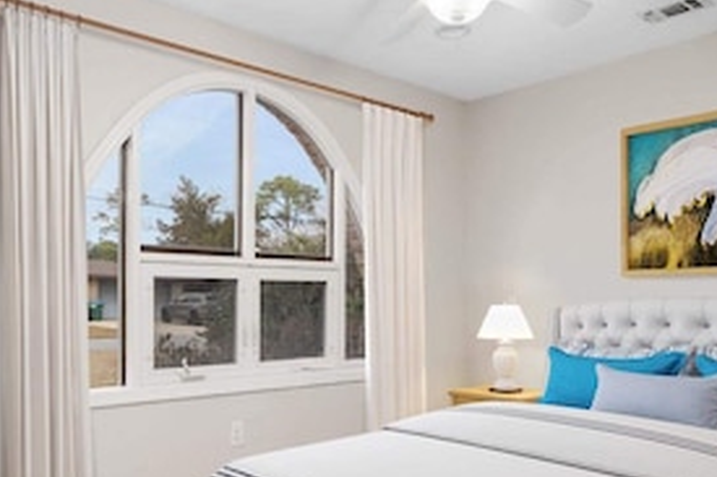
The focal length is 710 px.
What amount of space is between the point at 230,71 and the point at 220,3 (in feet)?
1.27

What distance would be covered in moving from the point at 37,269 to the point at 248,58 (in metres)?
1.66

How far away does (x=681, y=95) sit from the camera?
4.08 metres

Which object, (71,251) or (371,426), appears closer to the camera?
(71,251)

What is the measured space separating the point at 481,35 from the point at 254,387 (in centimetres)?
233

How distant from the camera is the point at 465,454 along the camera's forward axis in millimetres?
2549

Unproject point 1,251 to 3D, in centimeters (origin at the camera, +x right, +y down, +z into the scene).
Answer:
(-155, 7, 307)

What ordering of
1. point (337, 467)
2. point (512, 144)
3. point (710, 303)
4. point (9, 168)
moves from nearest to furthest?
point (337, 467)
point (9, 168)
point (710, 303)
point (512, 144)

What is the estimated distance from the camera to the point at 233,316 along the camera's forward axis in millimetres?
3981

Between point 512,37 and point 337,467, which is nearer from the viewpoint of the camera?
point 337,467

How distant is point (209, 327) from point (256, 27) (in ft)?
5.42

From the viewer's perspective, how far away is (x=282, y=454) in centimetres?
260

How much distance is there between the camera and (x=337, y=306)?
176 inches

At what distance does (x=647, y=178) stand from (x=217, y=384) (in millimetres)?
2723

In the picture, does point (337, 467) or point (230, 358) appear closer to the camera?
point (337, 467)

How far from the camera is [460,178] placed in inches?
205

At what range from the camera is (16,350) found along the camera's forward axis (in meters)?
3.01

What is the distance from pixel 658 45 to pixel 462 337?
7.43 feet

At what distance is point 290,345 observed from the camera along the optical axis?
168 inches

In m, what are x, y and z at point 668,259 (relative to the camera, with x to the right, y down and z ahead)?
(1.76, 0.14, 4.02)

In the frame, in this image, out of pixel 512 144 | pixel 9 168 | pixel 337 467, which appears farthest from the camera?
pixel 512 144

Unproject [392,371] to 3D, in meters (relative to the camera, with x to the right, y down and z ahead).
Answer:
(0.21, 0.86, 4.44)

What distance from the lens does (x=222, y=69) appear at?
3.89m
